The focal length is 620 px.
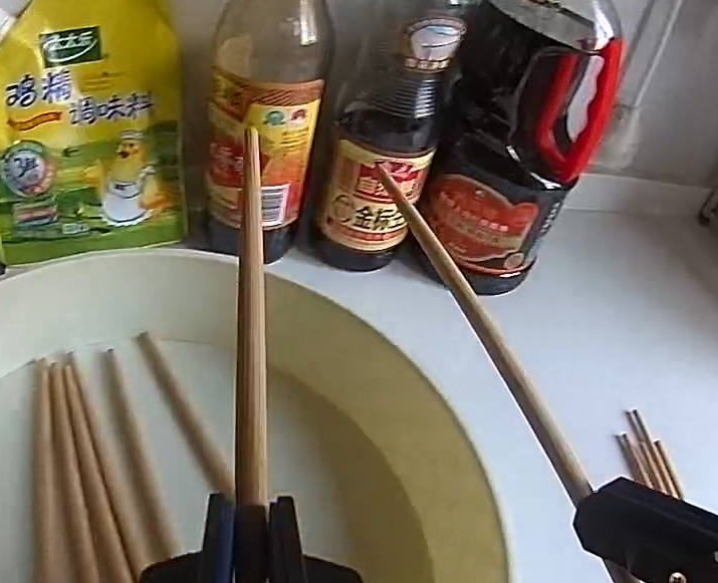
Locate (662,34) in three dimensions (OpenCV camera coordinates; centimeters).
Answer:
(25.0, -20.8, 42.3)

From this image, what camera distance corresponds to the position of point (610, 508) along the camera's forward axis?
0.151 metres

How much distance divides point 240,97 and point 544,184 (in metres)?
0.188

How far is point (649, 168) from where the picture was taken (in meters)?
0.546

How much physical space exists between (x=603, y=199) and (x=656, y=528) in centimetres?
46.0

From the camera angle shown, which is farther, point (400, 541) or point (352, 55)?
point (352, 55)

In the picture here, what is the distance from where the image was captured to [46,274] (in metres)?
0.263

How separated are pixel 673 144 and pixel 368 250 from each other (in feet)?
1.140

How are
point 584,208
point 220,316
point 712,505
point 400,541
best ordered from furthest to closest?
point 584,208 > point 712,505 > point 220,316 > point 400,541

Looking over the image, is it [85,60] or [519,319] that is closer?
[85,60]

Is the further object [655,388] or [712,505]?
[655,388]

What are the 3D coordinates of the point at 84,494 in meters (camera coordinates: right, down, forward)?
(-0.121, 0.090, 0.245)

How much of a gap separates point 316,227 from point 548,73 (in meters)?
0.180

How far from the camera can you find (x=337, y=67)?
0.359 metres

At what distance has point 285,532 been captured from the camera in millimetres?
102

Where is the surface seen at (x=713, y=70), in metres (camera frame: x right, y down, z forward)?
(0.334, -0.208, 0.477)

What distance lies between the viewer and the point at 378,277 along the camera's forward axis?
0.423 metres

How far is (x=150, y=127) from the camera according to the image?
352 mm

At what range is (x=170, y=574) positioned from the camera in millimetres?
89

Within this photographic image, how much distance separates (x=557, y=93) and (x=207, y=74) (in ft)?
0.685

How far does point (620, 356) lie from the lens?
16.94 inches

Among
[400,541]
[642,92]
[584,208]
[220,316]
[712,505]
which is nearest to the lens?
[400,541]

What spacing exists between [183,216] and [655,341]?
36.7 cm
